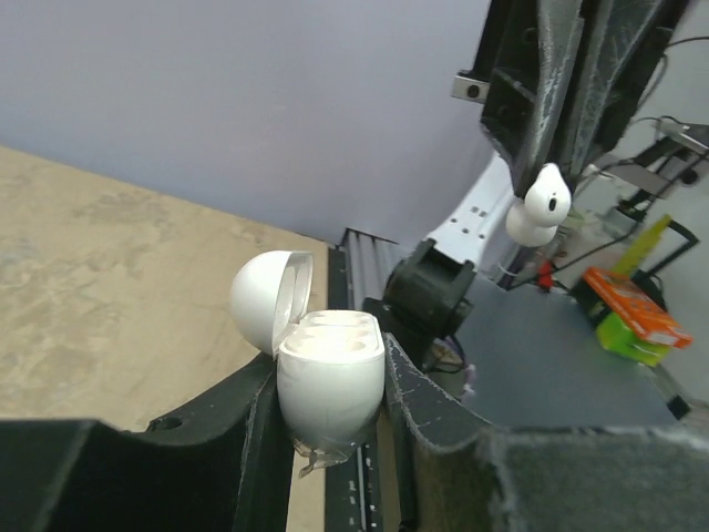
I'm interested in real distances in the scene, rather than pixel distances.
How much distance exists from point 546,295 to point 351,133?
492 mm

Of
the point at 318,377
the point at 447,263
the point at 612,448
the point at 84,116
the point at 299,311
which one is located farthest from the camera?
the point at 84,116

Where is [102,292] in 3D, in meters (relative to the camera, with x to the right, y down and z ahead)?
(-0.271, 0.024, 0.448)

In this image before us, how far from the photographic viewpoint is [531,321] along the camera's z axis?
72.9 cm

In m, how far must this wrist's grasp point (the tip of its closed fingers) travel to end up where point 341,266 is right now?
0.529

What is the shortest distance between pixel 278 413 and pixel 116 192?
624 mm

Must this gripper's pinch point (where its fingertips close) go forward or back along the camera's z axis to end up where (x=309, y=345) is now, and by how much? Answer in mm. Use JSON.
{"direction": "back", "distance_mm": 55}

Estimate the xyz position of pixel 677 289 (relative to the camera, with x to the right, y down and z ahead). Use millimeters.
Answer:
(1718, 111, 2323)

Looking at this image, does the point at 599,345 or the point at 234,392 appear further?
the point at 599,345

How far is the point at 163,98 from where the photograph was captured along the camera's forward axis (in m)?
0.617

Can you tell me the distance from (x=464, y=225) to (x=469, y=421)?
1.336ft

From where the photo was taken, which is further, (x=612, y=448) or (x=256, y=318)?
(x=256, y=318)

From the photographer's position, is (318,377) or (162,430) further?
(318,377)

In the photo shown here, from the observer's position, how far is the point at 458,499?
3.4 cm

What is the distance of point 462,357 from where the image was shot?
1.855ft

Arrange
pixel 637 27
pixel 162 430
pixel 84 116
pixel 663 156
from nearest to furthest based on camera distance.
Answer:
pixel 162 430, pixel 637 27, pixel 84 116, pixel 663 156

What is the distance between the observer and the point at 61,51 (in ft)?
1.898

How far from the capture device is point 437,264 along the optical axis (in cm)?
44.8

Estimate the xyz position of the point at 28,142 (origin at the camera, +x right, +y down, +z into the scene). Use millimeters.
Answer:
(-497, -189, 637)

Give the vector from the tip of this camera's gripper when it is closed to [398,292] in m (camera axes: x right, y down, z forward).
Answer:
(0.046, -0.001, 0.295)

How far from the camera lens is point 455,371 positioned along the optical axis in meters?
0.537

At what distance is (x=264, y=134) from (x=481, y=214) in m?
0.366

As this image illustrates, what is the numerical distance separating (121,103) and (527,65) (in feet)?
2.052

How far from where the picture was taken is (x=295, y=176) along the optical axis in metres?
0.697

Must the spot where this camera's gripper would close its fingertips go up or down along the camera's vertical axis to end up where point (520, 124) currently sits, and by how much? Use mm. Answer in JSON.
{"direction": "up", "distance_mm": 84}

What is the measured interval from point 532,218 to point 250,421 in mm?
97

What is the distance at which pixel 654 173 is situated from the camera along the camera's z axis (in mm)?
713
